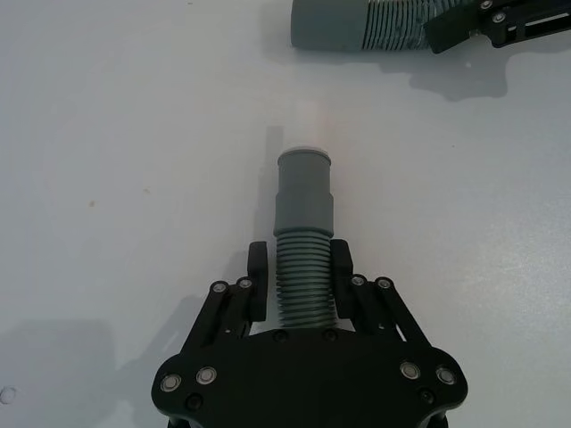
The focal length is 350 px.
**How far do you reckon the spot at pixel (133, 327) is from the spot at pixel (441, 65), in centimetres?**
20.6

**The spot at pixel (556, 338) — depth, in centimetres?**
15.5

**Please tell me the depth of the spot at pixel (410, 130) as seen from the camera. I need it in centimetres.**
18.2

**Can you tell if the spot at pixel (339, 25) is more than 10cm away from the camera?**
Yep

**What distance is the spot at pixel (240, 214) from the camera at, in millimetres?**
156

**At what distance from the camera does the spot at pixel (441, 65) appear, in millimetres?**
198

